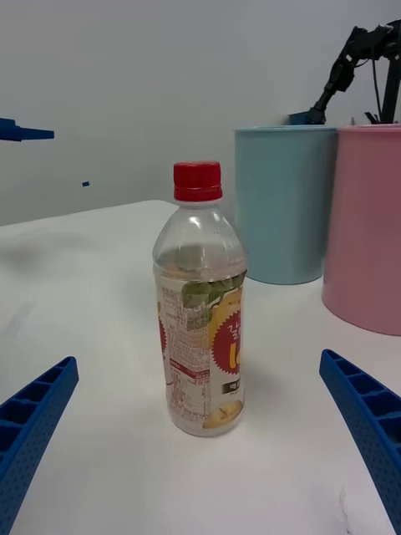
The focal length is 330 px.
Claim one says the red cap at (188,180) is the smaller object; claim two says the bottle at (200,270) is the smaller object. Which is right, claim one or claim two?
A: claim two B: claim one
B
Splitting the photo down the middle, which half would be wrong to throw away if the blue bin at (283,190) is needed, right or left?
A: right B: left
A
If a camera's view just spans the bottle at (200,270), would the red cap at (188,180) at that same distance fit inside it too?
A: no B: yes
B
